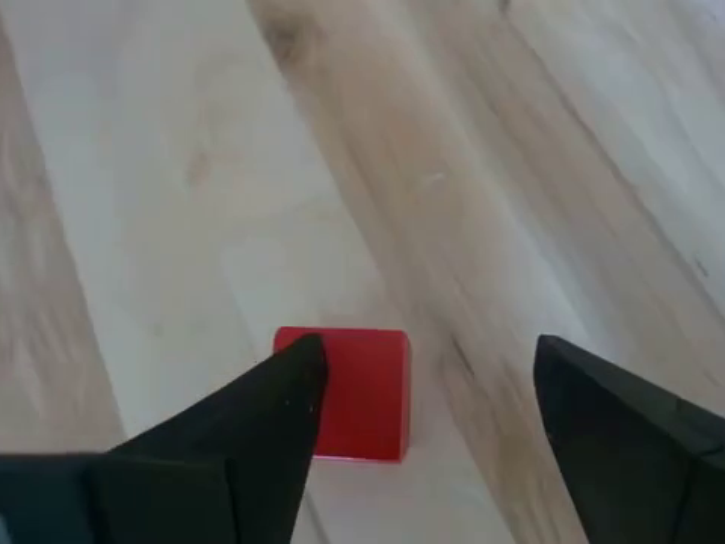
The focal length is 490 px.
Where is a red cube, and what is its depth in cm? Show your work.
Position in the image: (345, 395)
Edges: (342, 328), (342, 460)
Size in the image = 460 - 328 = 132 px
Actual size ≈ 2.8 cm
Distance = focal length * actual size / size in the image = 490 * 2.8 / 132 = 10.4 cm
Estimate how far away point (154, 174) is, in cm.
14.5
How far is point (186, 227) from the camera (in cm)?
14.1
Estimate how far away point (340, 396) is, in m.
0.11
